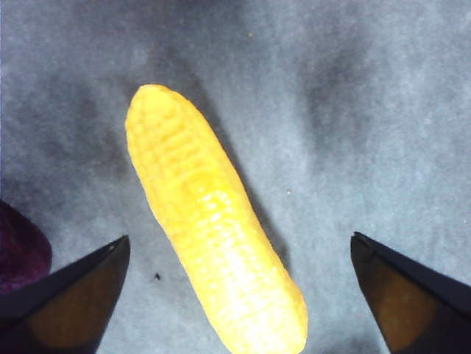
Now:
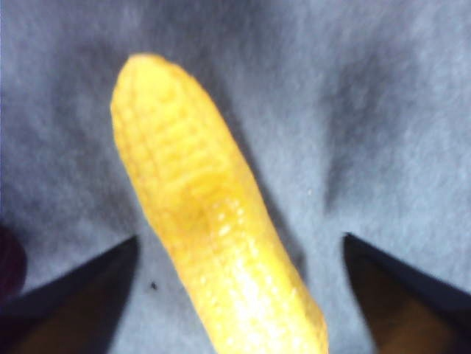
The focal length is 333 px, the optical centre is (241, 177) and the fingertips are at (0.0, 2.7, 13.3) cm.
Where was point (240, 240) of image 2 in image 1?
[229, 225]
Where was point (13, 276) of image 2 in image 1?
[42, 265]
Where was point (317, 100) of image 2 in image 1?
[291, 117]
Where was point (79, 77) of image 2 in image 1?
[98, 102]
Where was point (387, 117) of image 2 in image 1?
[350, 129]
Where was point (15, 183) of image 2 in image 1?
[43, 188]
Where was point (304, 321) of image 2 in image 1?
[283, 295]
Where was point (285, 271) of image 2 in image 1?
[267, 252]
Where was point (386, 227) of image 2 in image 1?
[356, 222]
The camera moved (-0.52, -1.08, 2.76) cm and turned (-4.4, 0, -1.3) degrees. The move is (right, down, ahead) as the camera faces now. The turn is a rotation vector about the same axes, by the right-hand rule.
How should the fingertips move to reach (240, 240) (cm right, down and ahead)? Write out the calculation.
Same point in image 1: (229, 225)
Lens distortion: small
Without the rotation = (229, 225) rotated by (4.4, 0, 1.3) degrees = (228, 199)
Disparity in y = 199 - 240 = -41 px
Pixels from centre = 199 - 177 = 22 px
Depth = (focal length · move down - pixels from centre · move ahead) / disparity = (333 · (-1.08) - 22 · 2.76) / (-41) = (-359.64 - 60.72) / (-41) = -420.36 / (-41) = 10.3 cm
Right of the camera = (x - centre x) · depth / focal length = (240 - 241) · 10.3 / 333 = 0.0 cm
Down from the camera = (y - centre y) · depth / focal length = (240 - 177) · 10.3 / 333 = 1.9 cm
From the fingertips = (right, down, depth) - fingertips = (0.0, 1.9, 10.3) - (0.0, 2.7, 13.3) = (0.0, -0.8, -3.0) cm
Would the fingertips close on that exact spot? maybe
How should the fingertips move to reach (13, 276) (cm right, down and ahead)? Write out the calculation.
Same point in image 1: (42, 265)
Lens distortion: small
Without the rotation = (42, 265) rotated by (4.4, 0, 1.3) degrees = (44, 234)
Disparity in y = 234 - 276 = -42 px
Pixels from centre = 234 - 177 = 57 px
Depth = (focal length · move down - pixels from centre · move ahead) / disparity = (333 · (-1.08) - 57 · 2.76) / (-42) = (-359.64 - 157.32) / (-42) = -516.96 / (-42) = 12.3 cm
Right of the camera = (x - centre x) · depth / focal length = (13 - 241) · 12.3 / 333 = -8.4 cm
Down from the camera = (y - centre y) · depth / focal length = (276 - 177) · 12.3 / 333 = 3.7 cm
From the fingertips = (right, down, depth) - fingertips = (-8.4, 3.7, 12.3) - (0.0, 2.7, 13.3) = (-8.4, 1.0, -1.0) cm
Would the fingertips close on that exact spot? no
